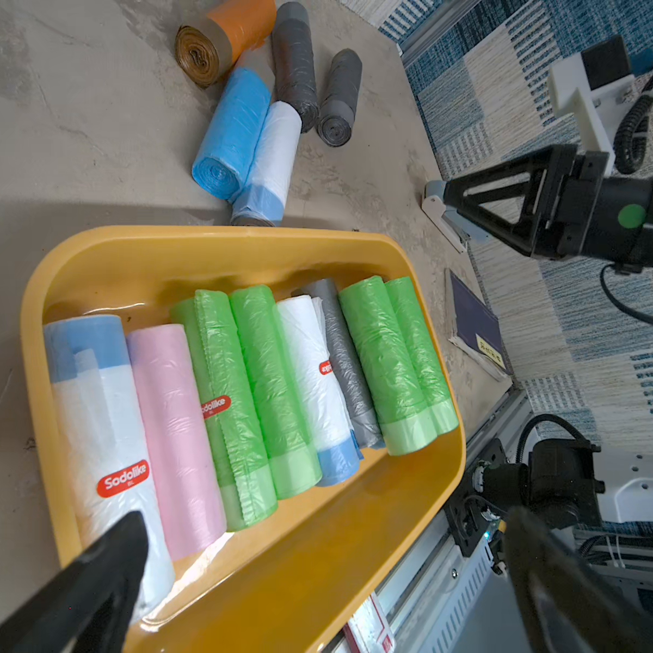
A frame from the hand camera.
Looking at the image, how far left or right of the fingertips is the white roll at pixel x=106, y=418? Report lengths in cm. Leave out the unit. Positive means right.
-11.6

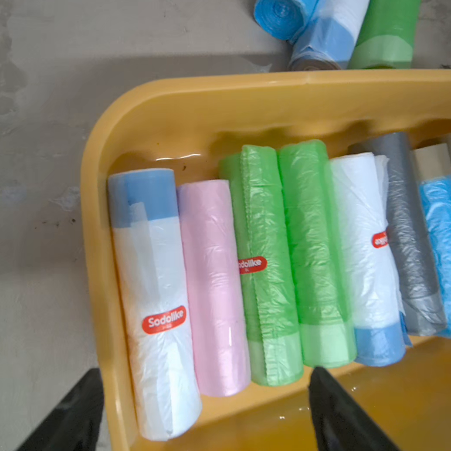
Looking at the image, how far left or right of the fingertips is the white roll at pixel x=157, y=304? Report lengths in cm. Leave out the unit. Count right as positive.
-2.9

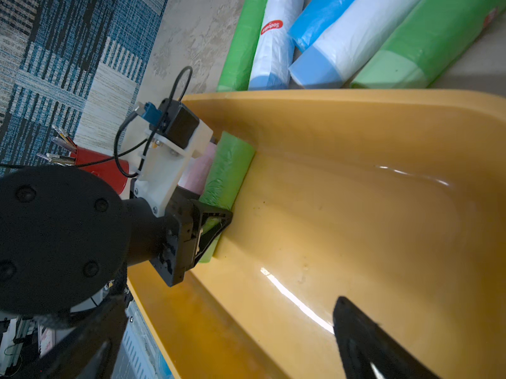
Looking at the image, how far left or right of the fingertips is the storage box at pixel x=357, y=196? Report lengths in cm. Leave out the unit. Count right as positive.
+11.1

